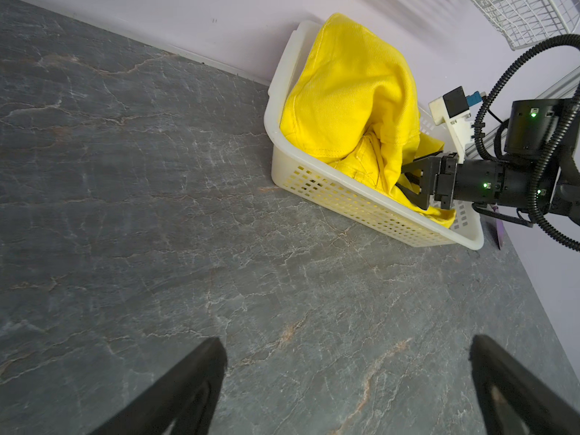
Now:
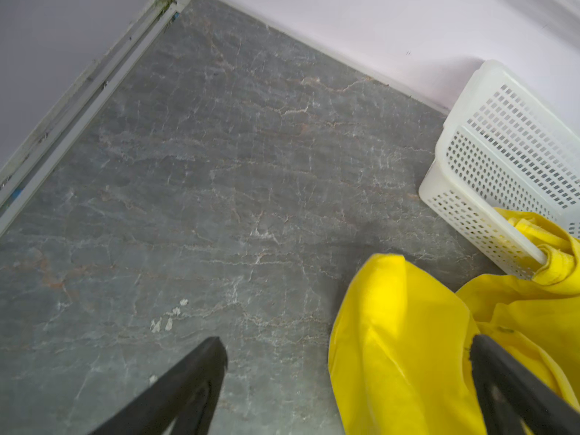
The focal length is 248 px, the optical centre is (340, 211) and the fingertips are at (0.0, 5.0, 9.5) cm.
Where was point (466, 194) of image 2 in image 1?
[313, 166]
